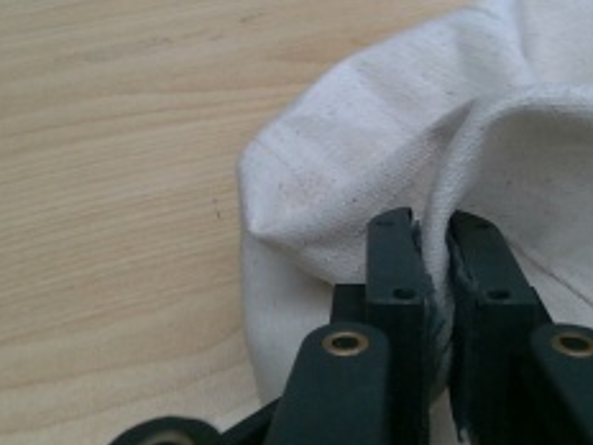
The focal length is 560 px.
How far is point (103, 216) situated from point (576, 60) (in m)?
0.163

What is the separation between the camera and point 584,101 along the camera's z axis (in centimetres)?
10.1

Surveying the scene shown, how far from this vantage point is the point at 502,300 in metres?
0.073

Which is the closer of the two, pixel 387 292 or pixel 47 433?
pixel 387 292

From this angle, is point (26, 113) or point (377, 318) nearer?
point (377, 318)

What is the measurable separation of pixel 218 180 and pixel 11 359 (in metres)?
0.079

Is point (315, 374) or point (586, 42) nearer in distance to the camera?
point (315, 374)

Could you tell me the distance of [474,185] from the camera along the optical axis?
4.41 inches

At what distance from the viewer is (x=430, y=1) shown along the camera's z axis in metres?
0.225

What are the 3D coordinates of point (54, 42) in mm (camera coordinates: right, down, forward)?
(-99, -75, 244)

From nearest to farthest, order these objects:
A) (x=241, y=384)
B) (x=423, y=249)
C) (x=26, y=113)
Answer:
(x=423, y=249)
(x=241, y=384)
(x=26, y=113)

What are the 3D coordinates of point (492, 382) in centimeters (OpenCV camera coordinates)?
(2.7, 2.2, 7.3)

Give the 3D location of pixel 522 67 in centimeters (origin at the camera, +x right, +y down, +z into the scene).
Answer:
(7.0, -4.8, 16.3)

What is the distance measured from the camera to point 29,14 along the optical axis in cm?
25.8

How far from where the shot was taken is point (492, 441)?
0.245ft

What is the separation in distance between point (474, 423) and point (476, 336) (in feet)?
0.042

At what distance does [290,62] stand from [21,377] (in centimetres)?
13.8

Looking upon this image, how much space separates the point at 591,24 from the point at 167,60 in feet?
0.521

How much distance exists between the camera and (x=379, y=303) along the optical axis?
0.076m

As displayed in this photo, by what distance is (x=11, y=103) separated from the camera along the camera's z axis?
0.227 m

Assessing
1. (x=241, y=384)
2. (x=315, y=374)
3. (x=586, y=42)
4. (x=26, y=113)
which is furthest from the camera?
(x=26, y=113)

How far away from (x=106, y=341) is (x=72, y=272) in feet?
0.091

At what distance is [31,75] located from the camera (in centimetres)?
23.4
